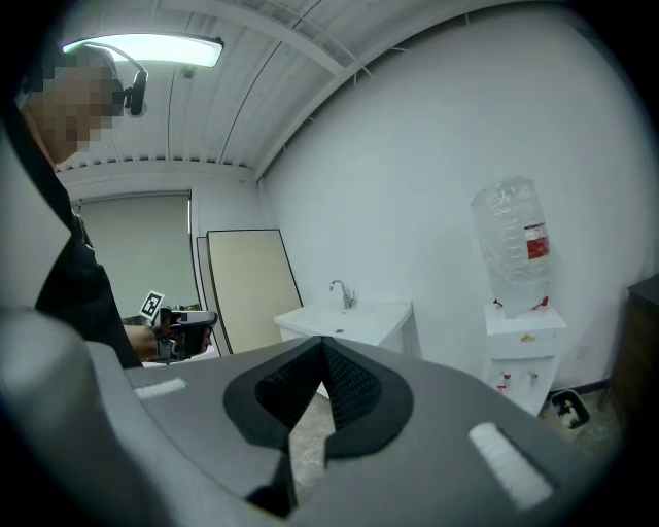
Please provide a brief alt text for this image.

A wide-angle view past a gripper's dark jaws shows a person in a white-walled room with a sink and a water dispenser.

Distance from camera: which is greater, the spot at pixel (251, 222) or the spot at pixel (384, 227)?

The spot at pixel (251, 222).

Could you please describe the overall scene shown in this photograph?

The photograph shows a room with white walls and a ribbed ceiling lit by a bright light fixture, seen through a wide-angle lens with a gripper in the foreground. A person in dark clothing with a blurred face stands at the left, near a device bearing a black-and-white square marker. A white sink with a metal faucet stands against the wall, and a water dispenser topped with a large clear bottle is to its right.

